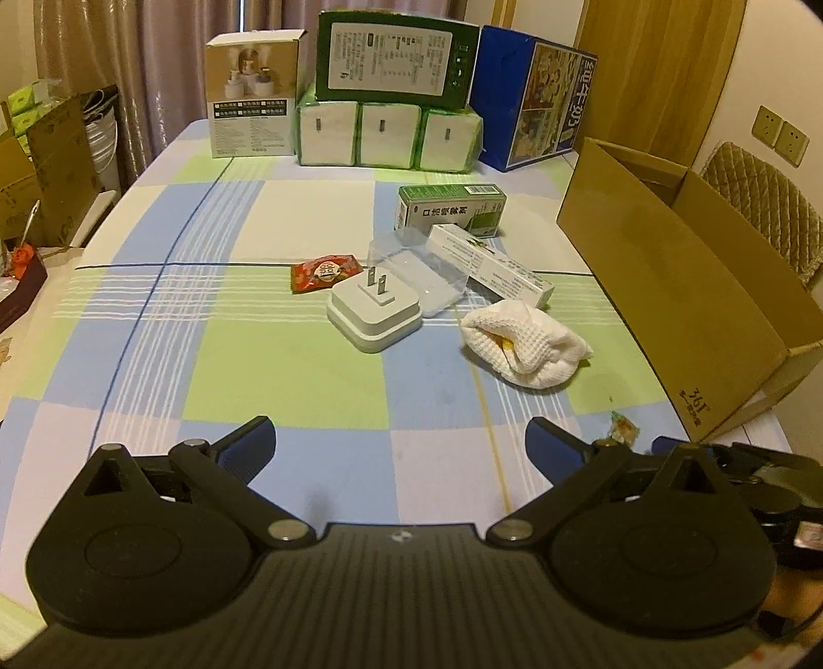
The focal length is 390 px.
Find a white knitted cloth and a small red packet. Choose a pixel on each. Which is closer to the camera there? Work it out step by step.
White knitted cloth: at (527, 347), depth ≈ 26.7 cm
Small red packet: at (321, 273), depth ≈ 34.2 cm
Comparison: 26.7 < 34.2
Closer: white knitted cloth
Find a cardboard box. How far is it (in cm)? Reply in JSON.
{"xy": [727, 326], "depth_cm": 22.7}
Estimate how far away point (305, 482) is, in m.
0.223
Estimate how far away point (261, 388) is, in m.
0.267
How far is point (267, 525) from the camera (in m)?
0.061
